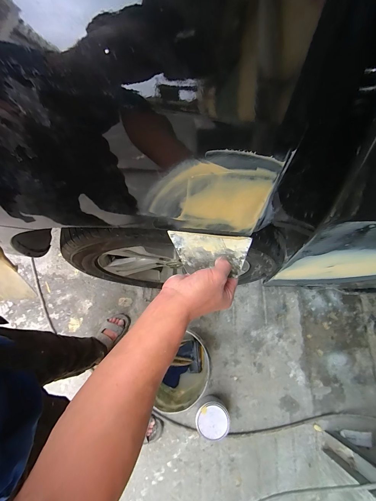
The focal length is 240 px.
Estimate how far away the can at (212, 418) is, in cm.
97.4
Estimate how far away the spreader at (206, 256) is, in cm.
37.8
